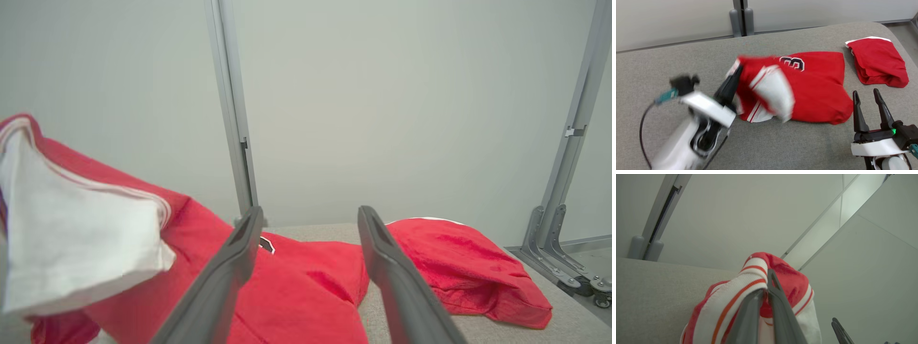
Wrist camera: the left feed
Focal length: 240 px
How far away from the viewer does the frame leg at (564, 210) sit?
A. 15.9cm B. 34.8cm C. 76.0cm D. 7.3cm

C

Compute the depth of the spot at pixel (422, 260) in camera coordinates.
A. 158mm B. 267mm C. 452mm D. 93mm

B

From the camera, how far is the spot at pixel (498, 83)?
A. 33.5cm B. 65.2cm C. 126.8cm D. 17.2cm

B

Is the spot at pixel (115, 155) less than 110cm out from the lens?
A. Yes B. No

A

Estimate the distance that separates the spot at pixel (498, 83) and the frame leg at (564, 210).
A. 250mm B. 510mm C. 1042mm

B

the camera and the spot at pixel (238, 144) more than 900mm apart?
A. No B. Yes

A

